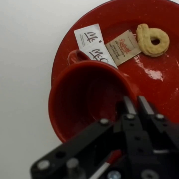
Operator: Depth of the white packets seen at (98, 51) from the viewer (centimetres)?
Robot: Somewhere near 29.3cm.
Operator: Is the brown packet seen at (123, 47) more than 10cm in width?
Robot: no
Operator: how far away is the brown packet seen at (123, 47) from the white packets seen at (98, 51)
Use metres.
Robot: Straight line: 0.041m.
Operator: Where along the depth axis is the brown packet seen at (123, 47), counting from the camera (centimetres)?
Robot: Somewhere near 29.4cm.
